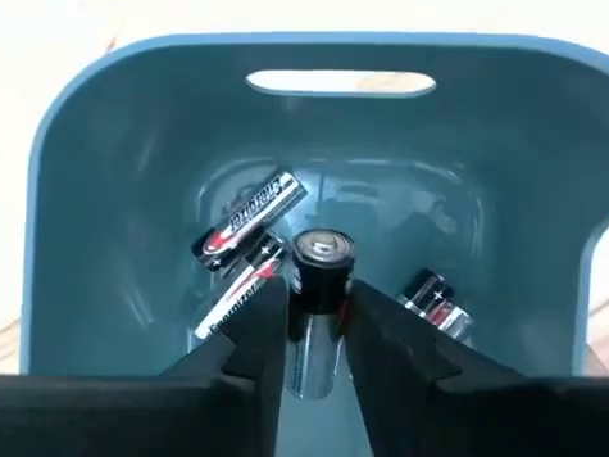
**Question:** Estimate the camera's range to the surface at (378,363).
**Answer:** 0.080 m

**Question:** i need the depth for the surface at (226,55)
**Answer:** 0.088 m

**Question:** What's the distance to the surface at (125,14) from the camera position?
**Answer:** 0.171 m

